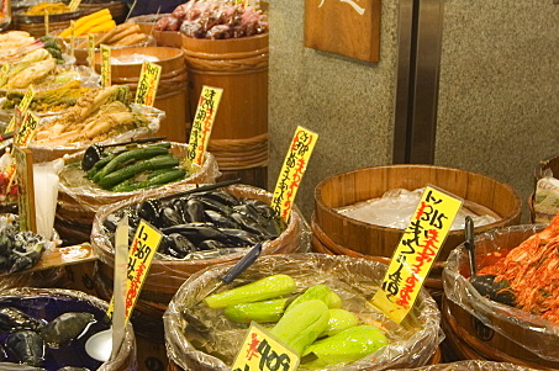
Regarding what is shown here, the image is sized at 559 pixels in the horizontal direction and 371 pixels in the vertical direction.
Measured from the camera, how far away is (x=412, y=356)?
1907mm

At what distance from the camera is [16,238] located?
2466mm

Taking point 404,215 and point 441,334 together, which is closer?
point 441,334

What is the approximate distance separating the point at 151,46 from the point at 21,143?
316cm

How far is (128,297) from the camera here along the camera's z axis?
2.08 metres

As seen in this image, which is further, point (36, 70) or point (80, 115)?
point (36, 70)

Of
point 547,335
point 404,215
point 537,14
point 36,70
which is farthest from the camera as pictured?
point 36,70

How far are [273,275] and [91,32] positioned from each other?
16.5 ft

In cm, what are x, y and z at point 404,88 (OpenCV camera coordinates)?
(62, -49, 377)

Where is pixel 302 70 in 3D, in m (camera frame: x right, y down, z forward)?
(0.14, -0.69, 4.49)

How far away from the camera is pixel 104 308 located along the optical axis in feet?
7.42

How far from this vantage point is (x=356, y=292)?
234 cm

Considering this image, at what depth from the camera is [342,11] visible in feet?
12.9

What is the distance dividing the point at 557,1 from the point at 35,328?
3144mm

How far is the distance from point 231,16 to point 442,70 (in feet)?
8.47

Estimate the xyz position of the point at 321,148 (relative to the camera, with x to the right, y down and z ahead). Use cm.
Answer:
(24, -22, 448)

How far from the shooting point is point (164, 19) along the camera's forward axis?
269 inches

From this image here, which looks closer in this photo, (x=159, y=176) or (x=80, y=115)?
(x=159, y=176)

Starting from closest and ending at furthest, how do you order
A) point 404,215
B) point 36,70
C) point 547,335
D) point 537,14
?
point 547,335
point 404,215
point 537,14
point 36,70

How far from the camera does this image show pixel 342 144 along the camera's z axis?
4.26 metres

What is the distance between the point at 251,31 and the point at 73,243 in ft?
10.6

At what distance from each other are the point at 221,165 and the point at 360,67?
203 cm

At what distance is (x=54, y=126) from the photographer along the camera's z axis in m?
4.03
